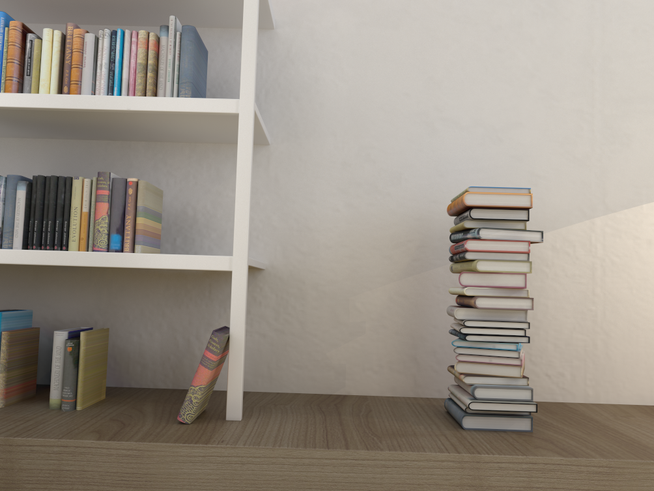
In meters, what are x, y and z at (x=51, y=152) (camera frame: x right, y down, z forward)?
(-1.03, -0.35, 2.16)

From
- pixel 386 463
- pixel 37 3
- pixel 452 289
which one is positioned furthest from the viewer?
pixel 37 3

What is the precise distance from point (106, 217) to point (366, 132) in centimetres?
97

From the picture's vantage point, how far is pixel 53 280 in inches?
83.8

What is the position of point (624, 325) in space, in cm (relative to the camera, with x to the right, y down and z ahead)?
(108, 29, 210)

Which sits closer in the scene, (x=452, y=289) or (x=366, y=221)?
(x=452, y=289)

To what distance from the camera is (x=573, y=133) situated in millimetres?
2151

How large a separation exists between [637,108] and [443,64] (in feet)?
2.41

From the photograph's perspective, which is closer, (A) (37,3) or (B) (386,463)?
(B) (386,463)

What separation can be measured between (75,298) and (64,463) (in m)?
0.86

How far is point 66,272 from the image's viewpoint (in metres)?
2.13

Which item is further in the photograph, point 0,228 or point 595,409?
point 595,409

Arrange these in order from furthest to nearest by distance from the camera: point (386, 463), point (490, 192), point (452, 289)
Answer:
1. point (452, 289)
2. point (490, 192)
3. point (386, 463)

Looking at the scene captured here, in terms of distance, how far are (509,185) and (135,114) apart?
4.36 ft

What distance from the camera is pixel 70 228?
68.7 inches

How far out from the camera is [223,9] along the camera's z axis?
80.3 inches

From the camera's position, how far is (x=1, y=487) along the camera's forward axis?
4.54 ft

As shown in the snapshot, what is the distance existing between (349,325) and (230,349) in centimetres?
58

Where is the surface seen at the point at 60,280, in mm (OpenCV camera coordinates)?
(-985, 130, 2128)

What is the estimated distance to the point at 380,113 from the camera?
2163mm

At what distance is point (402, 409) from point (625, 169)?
47.6 inches

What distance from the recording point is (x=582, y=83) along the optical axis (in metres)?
2.16

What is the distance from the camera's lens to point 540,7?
2.19 m
